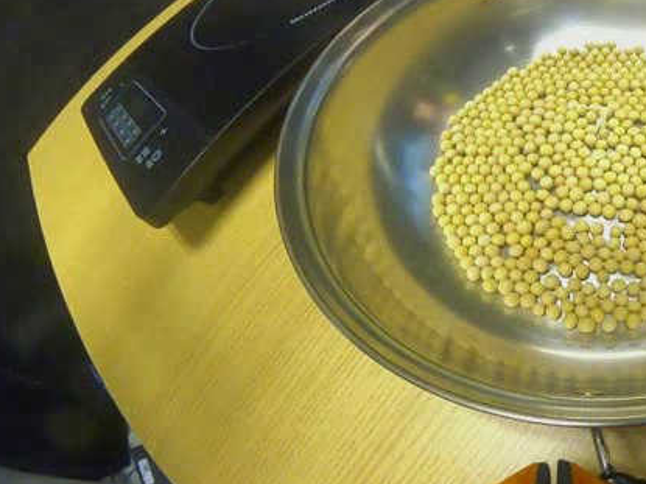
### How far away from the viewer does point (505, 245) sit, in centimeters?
Depth: 20.2 centimeters.

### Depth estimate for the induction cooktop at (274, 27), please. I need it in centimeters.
I'd say 33.5 centimeters.

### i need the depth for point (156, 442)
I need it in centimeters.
28.3 centimeters.

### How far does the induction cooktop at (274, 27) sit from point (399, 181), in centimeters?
Approximately 19.3 centimeters.

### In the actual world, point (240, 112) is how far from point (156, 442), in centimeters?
My estimate is 22.7 centimeters.

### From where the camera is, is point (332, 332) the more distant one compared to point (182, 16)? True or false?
False

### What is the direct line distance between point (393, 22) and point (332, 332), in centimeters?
Roughly 17.6 centimeters in a straight line.

